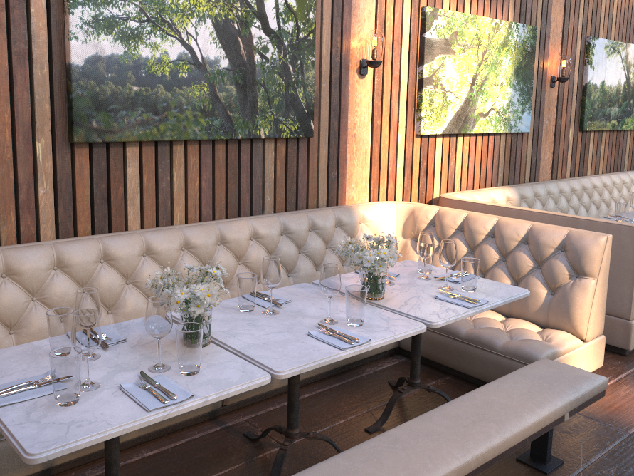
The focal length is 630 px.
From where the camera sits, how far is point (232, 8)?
3662mm

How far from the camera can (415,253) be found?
14.9 ft

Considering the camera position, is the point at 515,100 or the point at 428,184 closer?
the point at 428,184

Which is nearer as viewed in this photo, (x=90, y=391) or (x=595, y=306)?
(x=90, y=391)

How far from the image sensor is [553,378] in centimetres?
283

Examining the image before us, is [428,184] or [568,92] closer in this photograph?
[428,184]

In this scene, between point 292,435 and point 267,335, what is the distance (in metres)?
0.55

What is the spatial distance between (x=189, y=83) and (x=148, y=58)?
28 centimetres

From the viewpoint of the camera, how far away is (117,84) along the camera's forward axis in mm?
3280

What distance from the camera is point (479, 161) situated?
5.70m

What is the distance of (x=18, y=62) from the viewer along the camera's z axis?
3.00 m

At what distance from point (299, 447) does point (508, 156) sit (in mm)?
3975

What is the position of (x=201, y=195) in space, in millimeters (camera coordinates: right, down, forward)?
(-704, -259, 3822)

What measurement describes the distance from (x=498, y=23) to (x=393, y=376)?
338cm

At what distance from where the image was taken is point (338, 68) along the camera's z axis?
4.38 metres

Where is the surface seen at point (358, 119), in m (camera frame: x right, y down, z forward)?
(0.30, -0.88, 4.61)

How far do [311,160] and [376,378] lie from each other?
154 centimetres

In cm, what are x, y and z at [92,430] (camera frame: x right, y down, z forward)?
(-61, 52, 174)

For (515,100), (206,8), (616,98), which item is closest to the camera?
(206,8)

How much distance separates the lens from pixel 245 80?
12.5ft

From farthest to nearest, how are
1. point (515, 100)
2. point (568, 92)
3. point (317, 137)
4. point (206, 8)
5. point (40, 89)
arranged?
point (568, 92) → point (515, 100) → point (317, 137) → point (206, 8) → point (40, 89)

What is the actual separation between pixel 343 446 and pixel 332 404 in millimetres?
418

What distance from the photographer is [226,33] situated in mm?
3663
